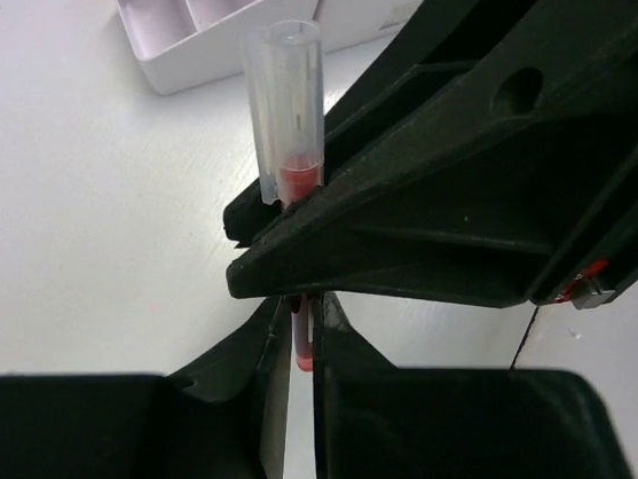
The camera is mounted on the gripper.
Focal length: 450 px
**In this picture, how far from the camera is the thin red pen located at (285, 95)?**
10.4cm

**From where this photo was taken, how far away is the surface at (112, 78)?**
39.2cm

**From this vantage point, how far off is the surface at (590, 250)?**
9.8cm

